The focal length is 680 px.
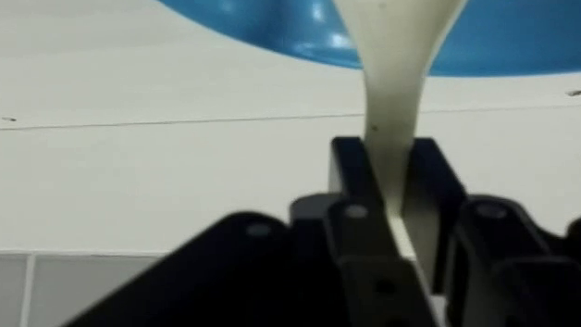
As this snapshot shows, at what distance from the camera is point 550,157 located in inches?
18.28

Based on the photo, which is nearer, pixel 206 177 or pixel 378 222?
pixel 378 222

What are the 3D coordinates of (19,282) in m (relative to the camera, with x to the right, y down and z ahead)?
(-0.222, 0.097, 0.553)

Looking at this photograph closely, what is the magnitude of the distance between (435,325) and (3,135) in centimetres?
55.1

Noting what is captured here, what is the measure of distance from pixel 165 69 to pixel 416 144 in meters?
0.273

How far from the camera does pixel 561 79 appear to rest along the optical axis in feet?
1.346

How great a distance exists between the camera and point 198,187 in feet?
1.723

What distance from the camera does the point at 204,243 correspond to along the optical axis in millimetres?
115

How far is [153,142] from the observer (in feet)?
1.765

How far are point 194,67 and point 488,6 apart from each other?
245 millimetres

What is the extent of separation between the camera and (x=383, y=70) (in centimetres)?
15.2

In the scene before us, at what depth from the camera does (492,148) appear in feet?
1.553

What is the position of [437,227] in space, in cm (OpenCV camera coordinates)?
(2.9, 1.3, 14.0)

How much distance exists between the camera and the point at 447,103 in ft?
1.540

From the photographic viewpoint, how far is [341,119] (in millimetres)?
507

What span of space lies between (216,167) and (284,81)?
12.2 centimetres

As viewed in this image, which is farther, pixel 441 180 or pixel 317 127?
pixel 317 127

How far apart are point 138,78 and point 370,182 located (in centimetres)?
31.4

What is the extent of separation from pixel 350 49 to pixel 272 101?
0.292 meters

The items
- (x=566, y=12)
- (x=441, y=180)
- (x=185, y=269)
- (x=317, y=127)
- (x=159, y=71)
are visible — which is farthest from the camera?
(x=317, y=127)

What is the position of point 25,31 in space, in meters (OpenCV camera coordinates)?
(-0.141, -0.070, 0.352)

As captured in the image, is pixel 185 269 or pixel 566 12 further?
pixel 566 12

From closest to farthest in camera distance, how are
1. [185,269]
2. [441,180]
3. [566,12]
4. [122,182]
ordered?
[185,269], [441,180], [566,12], [122,182]
